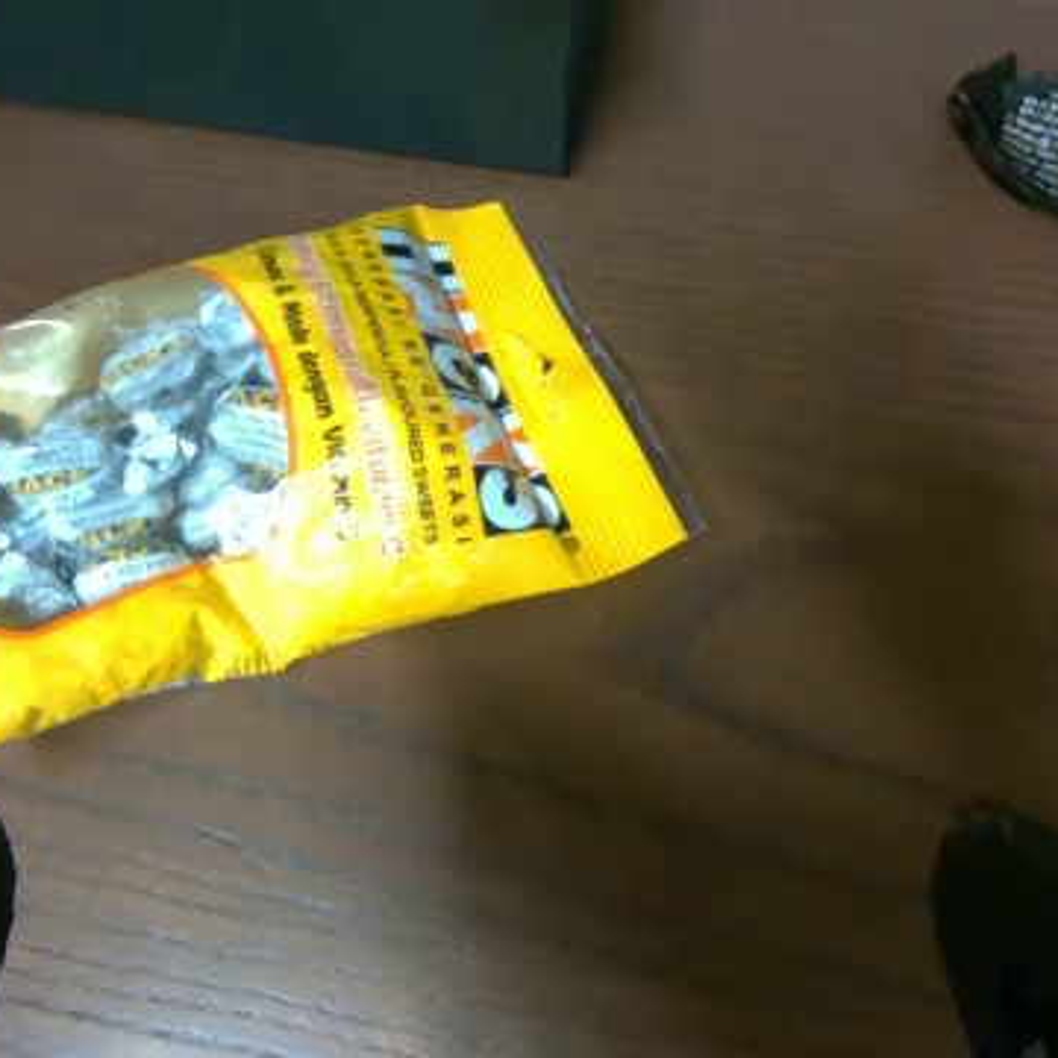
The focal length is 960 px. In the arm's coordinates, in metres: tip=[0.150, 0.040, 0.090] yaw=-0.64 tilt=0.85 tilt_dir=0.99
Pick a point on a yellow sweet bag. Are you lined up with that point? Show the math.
Yellow sweet bag: at (242, 468)
Going straight down, the gripper lands at: (499, 910)
Offset right in the picture ≈ -0.048 m
Offset up in the picture ≈ 0.080 m
Picture right, in the arm's axes = (cos(yaw), sin(yaw)) = (cos(-0.64), sin(-0.64)) = (0.802, -0.597)
Picture up, in the arm's axes = (-sin(yaw), cos(yaw)) = (0.597, 0.802)
Move = offset right × picture right + offset up × picture up = -0.048 × (0.802, -0.597) + 0.080 × (0.597, 0.802) = (0.009, 0.093) m
Target = tip + move = (0.150, 0.040) + (0.009, 0.093) = (0.159, 0.133) m
Length of the move = √(0.009² + 0.093²) = 0.093 m
Lined up (within 0.02 m)? 0.093 ≥ 0.02, so no
